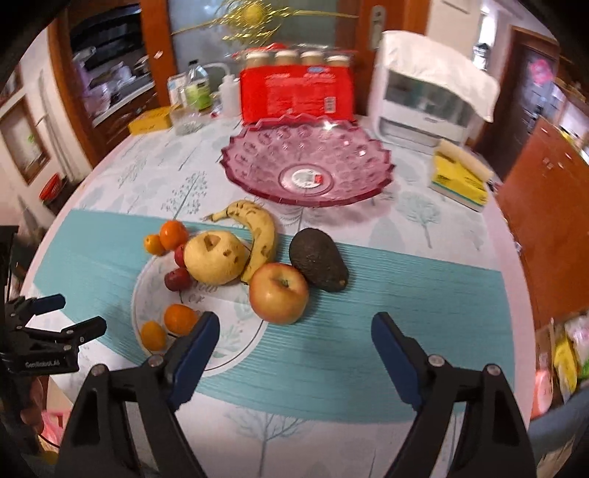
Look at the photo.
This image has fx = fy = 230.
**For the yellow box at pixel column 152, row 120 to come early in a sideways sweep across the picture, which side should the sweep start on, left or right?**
Left

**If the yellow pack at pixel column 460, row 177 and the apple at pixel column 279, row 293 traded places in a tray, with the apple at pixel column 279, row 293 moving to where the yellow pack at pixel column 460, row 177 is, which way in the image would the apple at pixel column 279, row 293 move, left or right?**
Right

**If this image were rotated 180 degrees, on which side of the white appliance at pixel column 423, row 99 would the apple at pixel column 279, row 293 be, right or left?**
Right

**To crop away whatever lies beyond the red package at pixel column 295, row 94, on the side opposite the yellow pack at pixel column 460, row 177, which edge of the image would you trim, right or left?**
Left

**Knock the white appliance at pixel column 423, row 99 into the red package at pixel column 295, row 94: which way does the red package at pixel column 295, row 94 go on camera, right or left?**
Left

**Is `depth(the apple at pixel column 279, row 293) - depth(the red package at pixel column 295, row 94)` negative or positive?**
Negative

